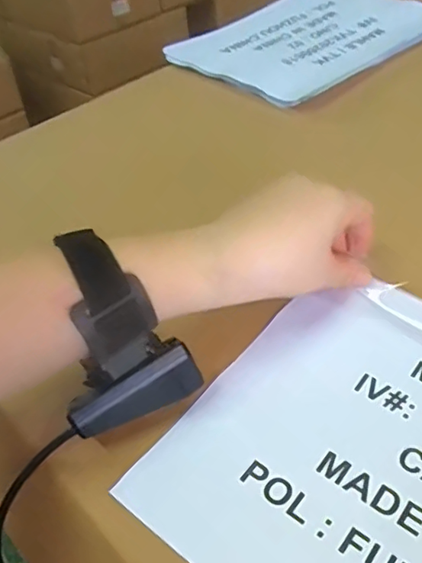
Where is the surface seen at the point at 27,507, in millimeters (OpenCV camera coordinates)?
(-99, 122, 297)

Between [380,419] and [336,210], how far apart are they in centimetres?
11.8

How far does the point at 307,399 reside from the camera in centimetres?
30.6

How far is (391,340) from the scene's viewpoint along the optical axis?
33.1 cm

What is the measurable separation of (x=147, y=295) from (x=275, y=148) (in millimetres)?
307

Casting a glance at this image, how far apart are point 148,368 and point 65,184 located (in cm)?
41.8

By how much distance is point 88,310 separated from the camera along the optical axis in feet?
0.815

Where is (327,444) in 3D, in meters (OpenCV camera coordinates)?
(0.061, 0.086, 0.285)

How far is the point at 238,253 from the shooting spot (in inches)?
10.87

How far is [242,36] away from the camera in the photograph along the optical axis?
677mm

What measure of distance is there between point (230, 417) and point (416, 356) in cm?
11.7

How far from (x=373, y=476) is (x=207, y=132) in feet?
1.562

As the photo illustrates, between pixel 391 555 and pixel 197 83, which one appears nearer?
pixel 391 555

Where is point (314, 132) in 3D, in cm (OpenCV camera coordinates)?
(9.9, -14.3, 52.6)

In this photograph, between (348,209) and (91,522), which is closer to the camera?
(91,522)

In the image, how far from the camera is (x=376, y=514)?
25.8 centimetres

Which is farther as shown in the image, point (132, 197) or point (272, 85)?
point (132, 197)

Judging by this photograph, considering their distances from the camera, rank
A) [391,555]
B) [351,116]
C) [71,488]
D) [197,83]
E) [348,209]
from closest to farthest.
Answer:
1. [391,555]
2. [71,488]
3. [348,209]
4. [351,116]
5. [197,83]

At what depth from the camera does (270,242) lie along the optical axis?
28.3cm

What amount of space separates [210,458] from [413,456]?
10.5 centimetres

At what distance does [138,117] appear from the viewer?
25.20 inches

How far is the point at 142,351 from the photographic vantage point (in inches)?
11.06

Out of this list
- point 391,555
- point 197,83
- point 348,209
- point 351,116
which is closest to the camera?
point 391,555
